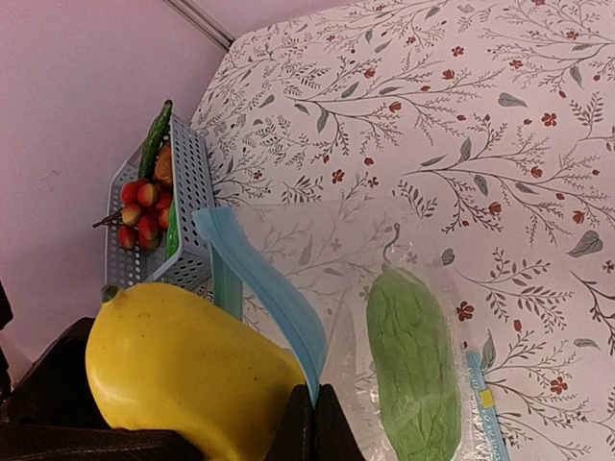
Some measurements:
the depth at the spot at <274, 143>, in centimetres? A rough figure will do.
44 cm
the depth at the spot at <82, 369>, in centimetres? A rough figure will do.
12 cm
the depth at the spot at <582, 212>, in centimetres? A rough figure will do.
21 cm
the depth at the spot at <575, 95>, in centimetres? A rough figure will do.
23 cm
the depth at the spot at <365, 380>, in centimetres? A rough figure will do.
27 cm
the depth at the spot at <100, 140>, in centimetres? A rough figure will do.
52 cm
